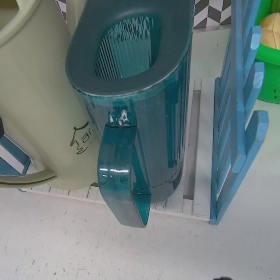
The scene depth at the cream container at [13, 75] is 151 millimeters.
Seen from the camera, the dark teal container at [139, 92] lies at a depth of 139 millimeters.
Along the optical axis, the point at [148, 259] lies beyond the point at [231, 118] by 56 millimeters.
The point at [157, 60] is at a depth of 152 millimeters.
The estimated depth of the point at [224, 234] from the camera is 274 millimeters.
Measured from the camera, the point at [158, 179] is 229 millimeters away.
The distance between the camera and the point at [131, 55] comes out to 195 millimeters.
